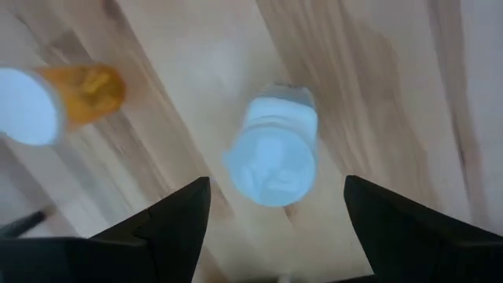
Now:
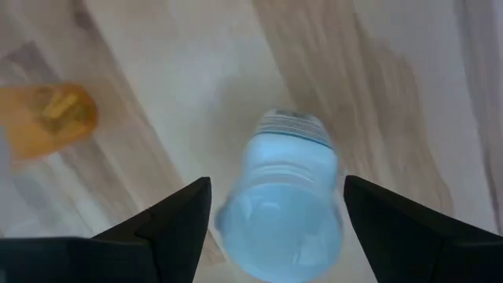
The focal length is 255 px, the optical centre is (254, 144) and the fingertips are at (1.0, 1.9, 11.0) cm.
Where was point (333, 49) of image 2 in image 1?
[322, 29]
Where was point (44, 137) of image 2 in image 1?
[83, 109]
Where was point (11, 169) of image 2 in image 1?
[55, 139]
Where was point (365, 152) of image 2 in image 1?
[350, 117]
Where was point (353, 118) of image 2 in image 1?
[339, 88]
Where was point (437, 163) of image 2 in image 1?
[412, 123]
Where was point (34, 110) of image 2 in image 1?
[74, 87]
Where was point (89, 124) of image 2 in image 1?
[118, 99]
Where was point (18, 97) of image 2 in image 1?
[60, 77]
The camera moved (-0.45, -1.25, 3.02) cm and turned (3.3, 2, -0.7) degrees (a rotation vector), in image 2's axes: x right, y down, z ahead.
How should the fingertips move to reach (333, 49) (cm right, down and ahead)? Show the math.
Same point in image 1: (322, 29)
Lens distortion: small
Without the rotation = (322, 29) rotated by (-3.3, -2, 0.7) degrees = (312, 48)
Disparity in x = 312 - 333 = -21 px
Pixels from centre = 312 - 254 = 58 px
Depth = (focal length * move right - pixels from centre * move ahead) / disparity = (255 * (-0.45) - 58 * 3.02) / (-21) = (-114.75 - 175.16) / (-21) = -289.91 / (-21) = 13.8 cm
Right of the camera = (x - centre x) * depth / focal length = (333 - 254) * 13.8 / 255 = 4.3 cm
Down from the camera = (y - centre y) * depth / focal length = (49 - 144) * 13.8 / 255 = -5.1 cm
From the fingertips = (right, down, depth) - fingertips = (4.3, -5.1, 13.8) - (1.0, 1.9, 11.0) = (3.3, -7.0, 2.8) cm
Is that point where the fingertips would close? no
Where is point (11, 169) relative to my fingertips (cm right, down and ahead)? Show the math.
Same point in image 1: (55, 139)
Lens distortion: small
Without the rotation = (55, 139) rotated by (-3.3, -2, 0.7) degrees = (40, 151)
Disparity in x = 40 - 11 = 29 px
Pixels from centre = 40 - 254 = -214 px
Depth = (focal length * move right - pixels from centre * move ahead) / disparity = (255 * (-0.45) - (-214) * 3.02) / 29 = (-114.75 - (-646.28)) / 29 = 531.53 / 29 = 18.3 cm
Right of the camera ~ -17.6 cm
Down from the camera ~ 1.8 cm
From the fingertips = (right, down, depth) - fingertips = (-17.6, 1.8, 18.3) - (1.0, 1.9, 11.0) = (-18.6, -0.1, 7.3) cm
Is that point where the fingertips would close? no
